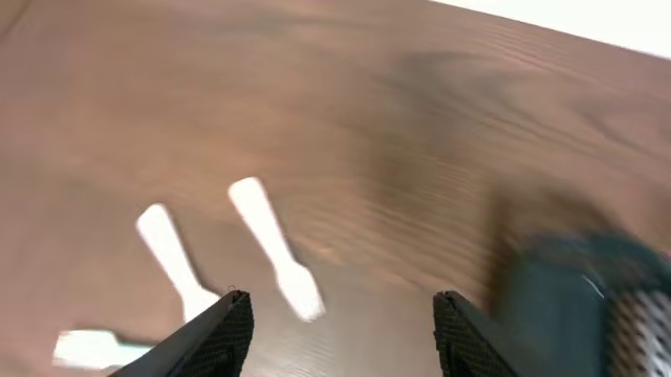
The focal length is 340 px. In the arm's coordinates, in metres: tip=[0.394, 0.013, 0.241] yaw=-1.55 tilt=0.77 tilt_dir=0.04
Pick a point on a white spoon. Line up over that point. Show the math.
White spoon: at (297, 283)
Where the gripper would land: (340, 302)
Error right in the picture ≈ -0.044 m
Error up in the picture ≈ 0.018 m
Picture right, in the arm's axes = (cos(yaw), sin(yaw)) = (cos(-1.55), sin(-1.55)) = (0.021, -1.000)
Picture up, in the arm's axes = (-sin(yaw), cos(yaw)) = (1.000, 0.021)
Move = error right · picture right + error up · picture up = -0.044 · (0.021, -1.000) + 0.018 · (1.000, 0.021) = (0.017, 0.044) m
Target = tip + move = (0.394, 0.013) + (0.017, 0.044) = (0.411, 0.057) m
Distance to move = √(0.017² + 0.044²) = 0.047 m
Lined up already (within 0.02 m)? 0.047 ≥ 0.02, so no
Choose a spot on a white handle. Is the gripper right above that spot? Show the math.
White handle: at (245, 192)
Where the gripper would land: (340, 302)
Error right in the picture ≈ -0.103 m
Error up in the picture ≈ 0.113 m
Picture right, in the arm's axes = (cos(yaw), sin(yaw)) = (cos(-1.55), sin(-1.55)) = (0.021, -1.000)
Picture up, in the arm's axes = (-sin(yaw), cos(yaw)) = (1.000, 0.021)
Move = error right · picture right + error up · picture up = -0.103 · (0.021, -1.000) + 0.113 · (1.000, 0.021) = (0.111, 0.105) m
Target = tip + move = (0.394, 0.013) + (0.111, 0.105) = (0.505, 0.118) m
Distance to move = √(0.111² + 0.105²) = 0.153 m
Lined up (within 0.02 m)? 0.153 ≥ 0.02, so no
